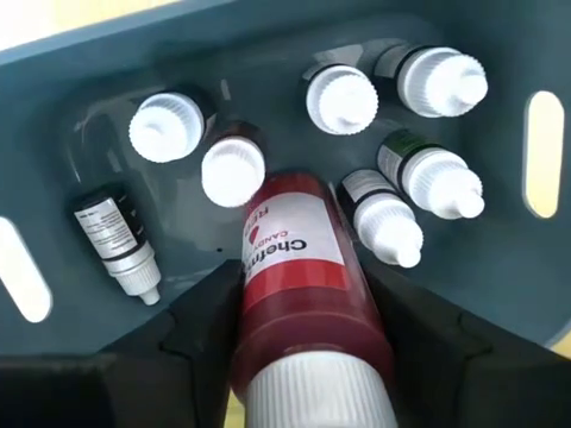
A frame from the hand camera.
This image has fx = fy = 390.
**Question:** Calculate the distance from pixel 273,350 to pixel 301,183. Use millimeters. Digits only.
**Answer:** 63

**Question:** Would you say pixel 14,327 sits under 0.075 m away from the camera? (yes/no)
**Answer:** No

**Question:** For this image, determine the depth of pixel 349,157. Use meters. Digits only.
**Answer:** 0.139

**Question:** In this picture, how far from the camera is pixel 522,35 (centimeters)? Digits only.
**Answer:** 9.3

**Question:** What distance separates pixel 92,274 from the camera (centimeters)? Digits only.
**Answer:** 13.5

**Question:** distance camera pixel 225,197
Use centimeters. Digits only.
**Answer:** 10.2

